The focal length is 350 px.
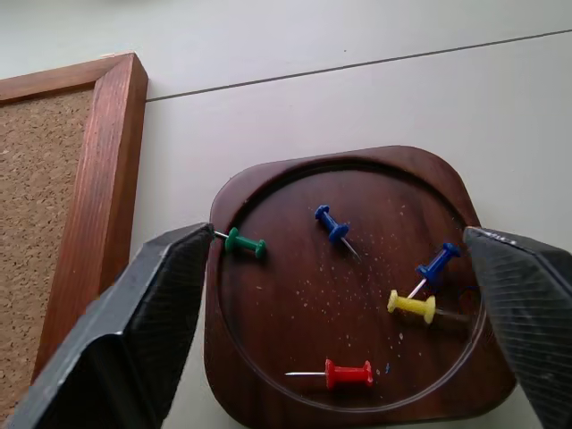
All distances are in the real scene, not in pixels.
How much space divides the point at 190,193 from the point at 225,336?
68mm

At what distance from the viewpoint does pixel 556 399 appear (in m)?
0.066

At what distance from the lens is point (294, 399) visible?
0.361 feet

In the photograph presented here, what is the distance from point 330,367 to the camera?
0.371 ft

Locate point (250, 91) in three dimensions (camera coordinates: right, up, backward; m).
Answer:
(-0.017, 0.066, -0.188)

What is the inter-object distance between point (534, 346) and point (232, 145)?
0.456ft

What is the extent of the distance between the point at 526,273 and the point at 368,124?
0.112 meters

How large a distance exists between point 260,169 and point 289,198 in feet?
0.058

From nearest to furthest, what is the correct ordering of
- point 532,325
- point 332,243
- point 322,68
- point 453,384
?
point 532,325
point 453,384
point 332,243
point 322,68

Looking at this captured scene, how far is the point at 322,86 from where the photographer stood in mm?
185

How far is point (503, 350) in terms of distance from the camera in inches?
3.29

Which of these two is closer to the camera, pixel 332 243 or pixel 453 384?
pixel 453 384

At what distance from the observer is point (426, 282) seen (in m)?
0.127

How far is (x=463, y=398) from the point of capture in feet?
0.338

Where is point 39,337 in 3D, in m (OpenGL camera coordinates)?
(-0.083, -0.042, -0.120)

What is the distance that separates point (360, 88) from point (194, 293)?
5.58 inches

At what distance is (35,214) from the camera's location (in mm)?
145

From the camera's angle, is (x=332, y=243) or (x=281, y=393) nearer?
(x=281, y=393)

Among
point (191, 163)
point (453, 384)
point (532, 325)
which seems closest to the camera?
point (532, 325)

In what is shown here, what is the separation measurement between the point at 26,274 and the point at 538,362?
16.1cm

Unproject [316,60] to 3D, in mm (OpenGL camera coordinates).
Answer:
(20, 87, -195)

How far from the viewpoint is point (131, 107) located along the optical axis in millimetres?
173

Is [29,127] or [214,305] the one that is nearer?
[214,305]
